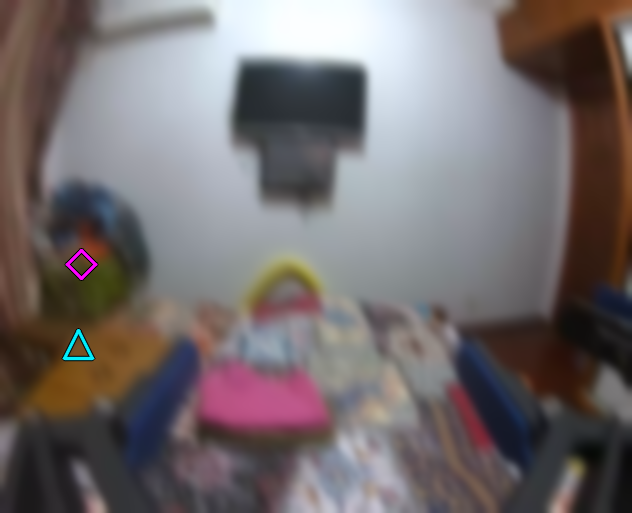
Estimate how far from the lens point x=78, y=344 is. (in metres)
0.74 m
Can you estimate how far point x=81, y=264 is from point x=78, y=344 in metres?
0.67 m
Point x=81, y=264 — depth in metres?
1.21 m
